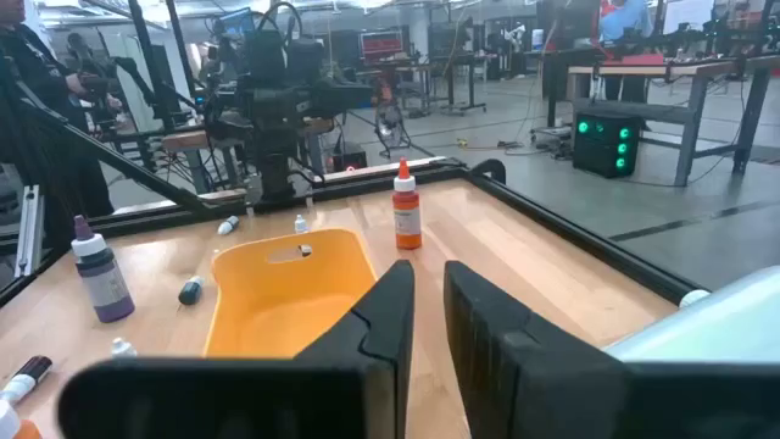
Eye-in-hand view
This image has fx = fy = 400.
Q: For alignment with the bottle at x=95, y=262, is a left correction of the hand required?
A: Yes
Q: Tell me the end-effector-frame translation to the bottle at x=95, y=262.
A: 12.6 inches left, 5.1 inches down and 10.8 inches forward
